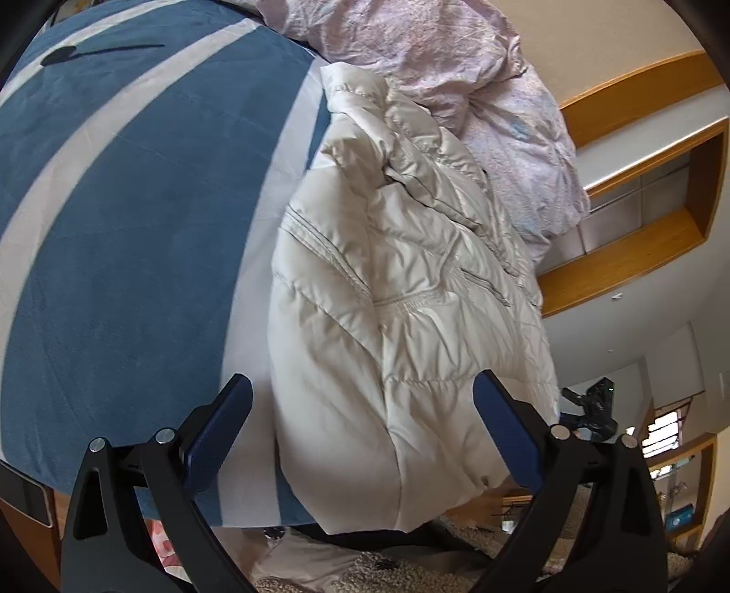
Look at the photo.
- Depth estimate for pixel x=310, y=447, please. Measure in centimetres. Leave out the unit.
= 10
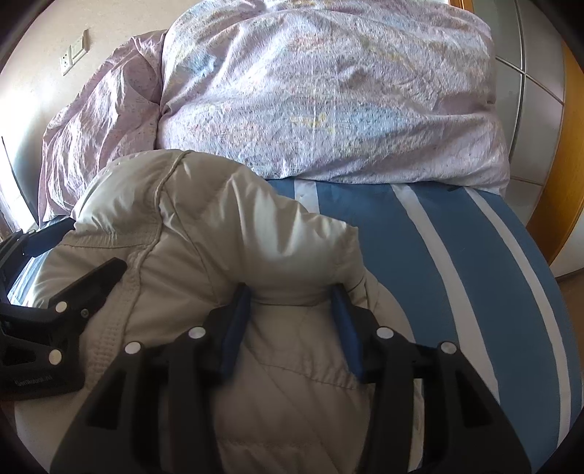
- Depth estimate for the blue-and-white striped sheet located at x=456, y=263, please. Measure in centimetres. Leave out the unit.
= 17
